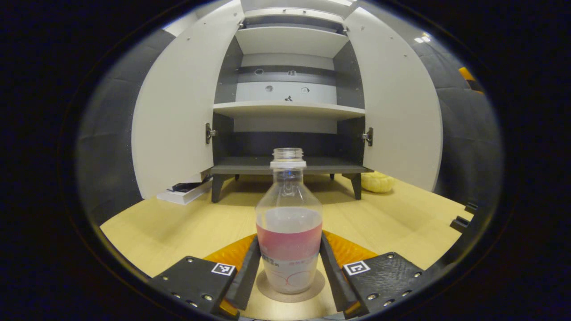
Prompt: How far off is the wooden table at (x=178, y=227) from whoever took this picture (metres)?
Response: About 0.263 m.

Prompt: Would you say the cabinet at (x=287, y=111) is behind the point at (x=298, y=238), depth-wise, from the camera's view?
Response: Yep.

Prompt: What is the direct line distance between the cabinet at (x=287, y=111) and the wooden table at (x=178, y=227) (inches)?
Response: About 20.6 in.

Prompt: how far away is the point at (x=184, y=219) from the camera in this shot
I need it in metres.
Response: About 0.307 m.

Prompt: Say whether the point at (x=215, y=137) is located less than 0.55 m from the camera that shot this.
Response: Yep.

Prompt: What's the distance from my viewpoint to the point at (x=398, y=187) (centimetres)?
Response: About 53.9 cm.

